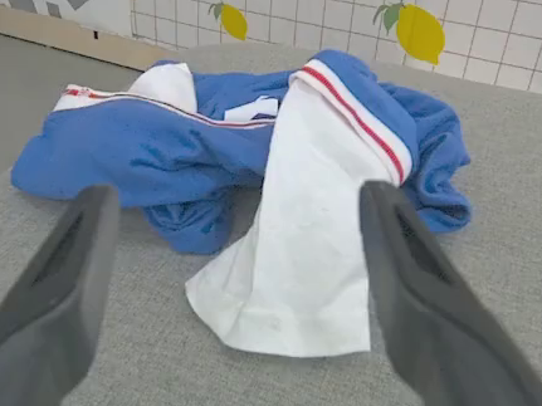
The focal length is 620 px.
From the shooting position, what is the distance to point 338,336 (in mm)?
259

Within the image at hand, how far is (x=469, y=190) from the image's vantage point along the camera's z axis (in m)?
0.36

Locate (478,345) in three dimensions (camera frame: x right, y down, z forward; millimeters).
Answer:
(24, 17, 76)

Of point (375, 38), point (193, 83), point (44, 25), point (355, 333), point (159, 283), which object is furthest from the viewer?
point (44, 25)

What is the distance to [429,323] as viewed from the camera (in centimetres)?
8.1

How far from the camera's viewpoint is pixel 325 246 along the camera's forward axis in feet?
0.86

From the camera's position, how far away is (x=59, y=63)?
1.30 m

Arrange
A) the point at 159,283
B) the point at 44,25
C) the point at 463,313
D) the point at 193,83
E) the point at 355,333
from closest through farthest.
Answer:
1. the point at 463,313
2. the point at 355,333
3. the point at 159,283
4. the point at 193,83
5. the point at 44,25

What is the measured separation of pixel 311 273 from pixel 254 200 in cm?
8.6

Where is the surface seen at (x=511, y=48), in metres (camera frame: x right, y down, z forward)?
(0.368, -0.241, 0.961)

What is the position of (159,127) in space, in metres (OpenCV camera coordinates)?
(-0.053, -0.036, 0.287)

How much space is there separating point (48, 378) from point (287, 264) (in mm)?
185

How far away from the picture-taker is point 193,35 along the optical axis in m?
1.16

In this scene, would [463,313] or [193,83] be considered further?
[193,83]

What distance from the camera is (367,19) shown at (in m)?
1.02

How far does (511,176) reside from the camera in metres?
0.38

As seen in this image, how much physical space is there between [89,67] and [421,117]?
3.615ft

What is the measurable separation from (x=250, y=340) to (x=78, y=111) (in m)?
0.17

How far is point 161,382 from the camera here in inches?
10.08

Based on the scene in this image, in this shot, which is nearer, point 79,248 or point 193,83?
point 79,248

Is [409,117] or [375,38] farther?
[375,38]

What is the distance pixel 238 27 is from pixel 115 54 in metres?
0.31

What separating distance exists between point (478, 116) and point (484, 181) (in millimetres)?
90
